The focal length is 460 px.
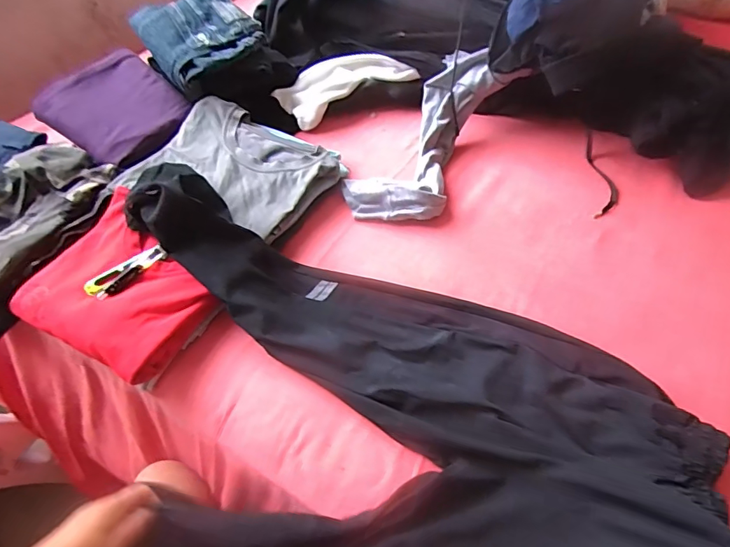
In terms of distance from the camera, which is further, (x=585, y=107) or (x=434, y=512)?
(x=585, y=107)

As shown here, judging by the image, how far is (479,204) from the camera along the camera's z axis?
76.5 centimetres

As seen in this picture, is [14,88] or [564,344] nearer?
[564,344]

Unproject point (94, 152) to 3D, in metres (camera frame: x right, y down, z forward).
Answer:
(-0.423, -0.190, 0.776)

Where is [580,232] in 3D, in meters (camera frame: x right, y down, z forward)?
(0.354, -0.066, 0.730)

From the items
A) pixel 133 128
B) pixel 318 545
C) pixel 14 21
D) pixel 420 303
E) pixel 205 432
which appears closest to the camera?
pixel 318 545

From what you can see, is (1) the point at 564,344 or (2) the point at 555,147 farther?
(2) the point at 555,147

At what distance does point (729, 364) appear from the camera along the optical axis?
0.581m

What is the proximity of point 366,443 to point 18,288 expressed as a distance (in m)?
0.481

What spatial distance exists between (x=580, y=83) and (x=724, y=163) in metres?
0.294

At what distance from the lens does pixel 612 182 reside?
31.68 inches

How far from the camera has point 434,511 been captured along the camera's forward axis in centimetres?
46.5

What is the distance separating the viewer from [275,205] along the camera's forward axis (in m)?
0.715

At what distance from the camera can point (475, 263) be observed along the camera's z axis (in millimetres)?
686

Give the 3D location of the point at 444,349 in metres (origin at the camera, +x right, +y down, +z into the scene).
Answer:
(0.106, 0.100, 0.592)

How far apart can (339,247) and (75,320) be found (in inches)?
13.82

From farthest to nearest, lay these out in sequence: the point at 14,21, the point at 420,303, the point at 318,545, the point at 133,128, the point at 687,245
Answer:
the point at 14,21
the point at 133,128
the point at 687,245
the point at 420,303
the point at 318,545

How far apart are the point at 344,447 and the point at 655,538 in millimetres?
316

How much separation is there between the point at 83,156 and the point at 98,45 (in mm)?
581

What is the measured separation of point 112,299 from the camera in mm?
595

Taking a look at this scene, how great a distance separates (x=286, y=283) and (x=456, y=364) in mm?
258

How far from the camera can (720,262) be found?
69.4 centimetres

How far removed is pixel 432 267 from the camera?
69.3cm
